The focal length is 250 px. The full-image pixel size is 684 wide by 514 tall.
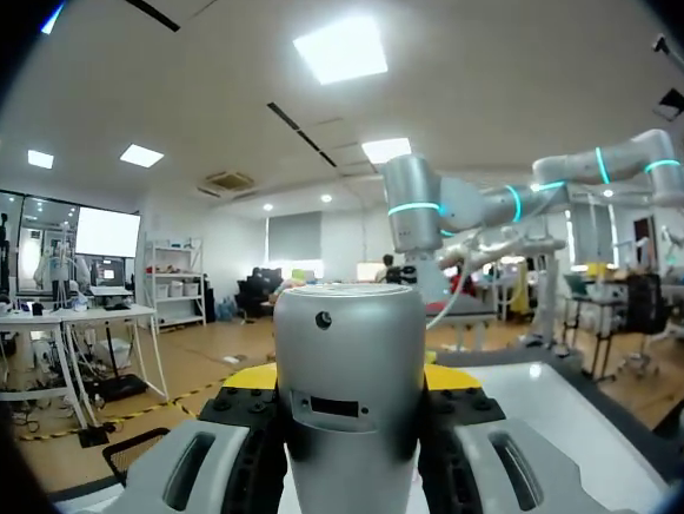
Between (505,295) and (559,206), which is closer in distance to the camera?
(559,206)

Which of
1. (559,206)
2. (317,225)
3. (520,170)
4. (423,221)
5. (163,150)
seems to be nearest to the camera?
(423,221)

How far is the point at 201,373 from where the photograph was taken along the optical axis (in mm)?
2065

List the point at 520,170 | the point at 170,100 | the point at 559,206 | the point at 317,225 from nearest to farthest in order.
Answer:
1. the point at 559,206
2. the point at 170,100
3. the point at 520,170
4. the point at 317,225

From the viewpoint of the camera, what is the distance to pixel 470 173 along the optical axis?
11.407ft

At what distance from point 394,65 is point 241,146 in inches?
84.90

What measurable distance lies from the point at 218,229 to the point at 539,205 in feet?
18.632

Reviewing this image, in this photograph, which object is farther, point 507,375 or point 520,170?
point 520,170

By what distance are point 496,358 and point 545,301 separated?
5.621 feet

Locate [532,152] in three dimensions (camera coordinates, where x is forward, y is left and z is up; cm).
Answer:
(257.4, -270.9, 152.0)

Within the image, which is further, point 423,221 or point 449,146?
point 449,146

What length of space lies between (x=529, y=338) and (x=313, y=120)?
3.140 m

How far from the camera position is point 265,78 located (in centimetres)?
169.8

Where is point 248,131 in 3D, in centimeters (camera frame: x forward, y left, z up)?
(252.8, 111.0, 146.8)

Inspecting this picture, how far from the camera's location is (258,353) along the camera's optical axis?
2.909m

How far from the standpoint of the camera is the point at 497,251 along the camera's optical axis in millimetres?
1311

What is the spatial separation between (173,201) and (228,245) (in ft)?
5.599

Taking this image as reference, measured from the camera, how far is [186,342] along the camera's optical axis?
2.991 m

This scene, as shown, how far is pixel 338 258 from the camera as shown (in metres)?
5.345

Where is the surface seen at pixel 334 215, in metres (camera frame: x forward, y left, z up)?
(5.441, 0.159, 0.918)

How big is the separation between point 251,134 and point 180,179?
1959mm

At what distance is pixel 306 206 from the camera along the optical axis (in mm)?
5349

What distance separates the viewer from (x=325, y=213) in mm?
5487
